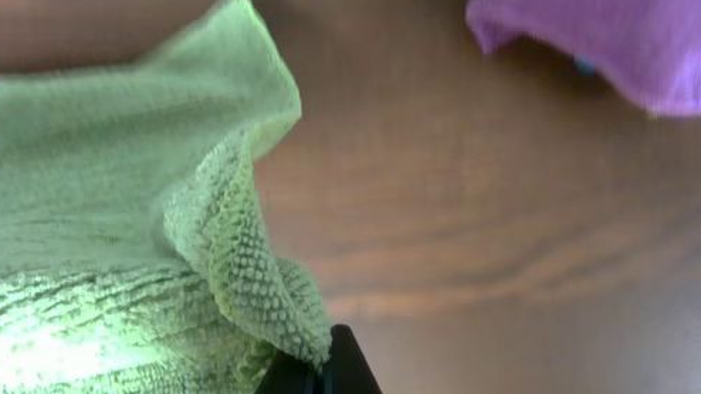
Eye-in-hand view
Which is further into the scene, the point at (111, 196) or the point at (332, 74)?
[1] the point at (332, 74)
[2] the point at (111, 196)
[1] the point at (332, 74)
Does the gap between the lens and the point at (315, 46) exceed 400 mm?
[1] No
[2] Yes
[1] No
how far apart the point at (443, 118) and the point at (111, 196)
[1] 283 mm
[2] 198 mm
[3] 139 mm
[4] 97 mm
[2] 198 mm
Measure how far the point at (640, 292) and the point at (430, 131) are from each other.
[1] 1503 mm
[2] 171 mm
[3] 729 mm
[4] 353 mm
[2] 171 mm
